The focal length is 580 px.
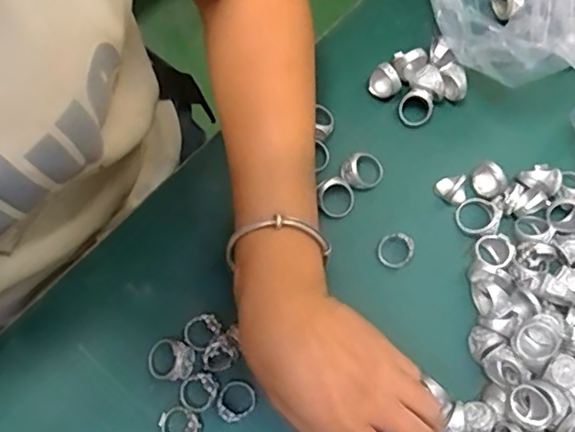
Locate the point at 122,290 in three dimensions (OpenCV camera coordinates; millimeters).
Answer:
(-110, 49, 384)

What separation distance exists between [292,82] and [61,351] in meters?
0.225

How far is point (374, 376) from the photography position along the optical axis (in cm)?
31.2

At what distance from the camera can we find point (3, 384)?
1.200 feet

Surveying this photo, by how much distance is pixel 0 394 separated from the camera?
364mm

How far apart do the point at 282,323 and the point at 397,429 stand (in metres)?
0.083

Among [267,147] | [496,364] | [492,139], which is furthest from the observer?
[492,139]

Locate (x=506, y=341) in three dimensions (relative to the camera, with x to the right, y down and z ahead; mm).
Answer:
(139, 80, 368)

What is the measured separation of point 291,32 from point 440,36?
0.435 ft

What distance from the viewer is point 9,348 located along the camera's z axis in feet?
1.224

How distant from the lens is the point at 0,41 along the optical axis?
0.213 meters

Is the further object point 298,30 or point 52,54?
point 298,30

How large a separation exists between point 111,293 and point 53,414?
0.080m

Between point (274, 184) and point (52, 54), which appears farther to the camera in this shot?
point (274, 184)

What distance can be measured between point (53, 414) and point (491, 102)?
370mm

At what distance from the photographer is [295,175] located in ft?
1.102

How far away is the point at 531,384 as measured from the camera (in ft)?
1.165

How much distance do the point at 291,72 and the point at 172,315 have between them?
0.174m

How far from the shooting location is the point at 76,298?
382 millimetres

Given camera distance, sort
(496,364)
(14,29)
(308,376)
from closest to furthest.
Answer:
(14,29) < (308,376) < (496,364)

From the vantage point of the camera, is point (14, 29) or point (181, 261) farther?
point (181, 261)

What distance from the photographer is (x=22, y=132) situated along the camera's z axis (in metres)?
0.234

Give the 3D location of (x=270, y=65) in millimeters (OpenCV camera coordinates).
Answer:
(-10, -89, 337)
